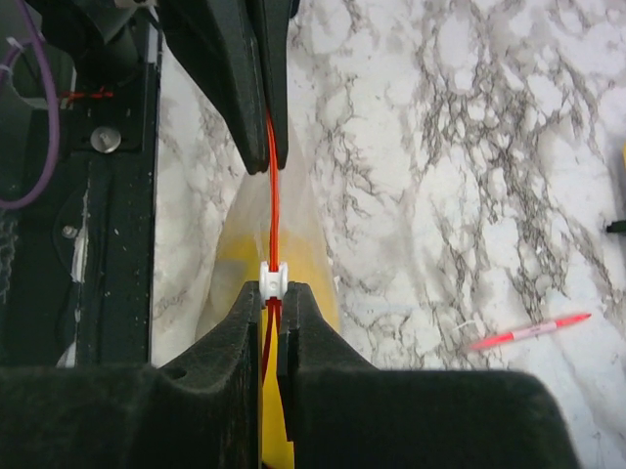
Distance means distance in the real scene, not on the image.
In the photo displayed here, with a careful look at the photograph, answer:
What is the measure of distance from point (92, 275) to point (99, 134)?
144 mm

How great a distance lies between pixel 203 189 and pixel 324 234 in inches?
5.13

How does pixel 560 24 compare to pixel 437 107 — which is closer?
pixel 437 107

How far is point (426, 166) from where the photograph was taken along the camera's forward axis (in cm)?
46.8

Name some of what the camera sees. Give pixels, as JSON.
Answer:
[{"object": "bag", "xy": [238, 243]}, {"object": "zipper", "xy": [273, 194]}]

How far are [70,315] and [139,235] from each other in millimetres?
93

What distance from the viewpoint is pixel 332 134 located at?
0.464m

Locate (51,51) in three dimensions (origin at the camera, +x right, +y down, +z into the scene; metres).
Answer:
(-0.283, -0.198, 0.445)

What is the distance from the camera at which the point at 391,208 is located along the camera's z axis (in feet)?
1.469

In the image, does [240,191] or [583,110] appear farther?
[583,110]

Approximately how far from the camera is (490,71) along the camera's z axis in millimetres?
517

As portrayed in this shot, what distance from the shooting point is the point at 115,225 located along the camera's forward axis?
40.3 cm

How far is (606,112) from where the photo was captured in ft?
1.713

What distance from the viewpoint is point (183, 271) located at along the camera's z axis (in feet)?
1.313

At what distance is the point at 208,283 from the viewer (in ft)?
1.313

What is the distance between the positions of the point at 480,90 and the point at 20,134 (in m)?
0.507

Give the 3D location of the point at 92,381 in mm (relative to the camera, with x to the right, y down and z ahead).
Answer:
(-17, 12, 32)

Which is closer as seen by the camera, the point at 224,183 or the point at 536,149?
the point at 224,183
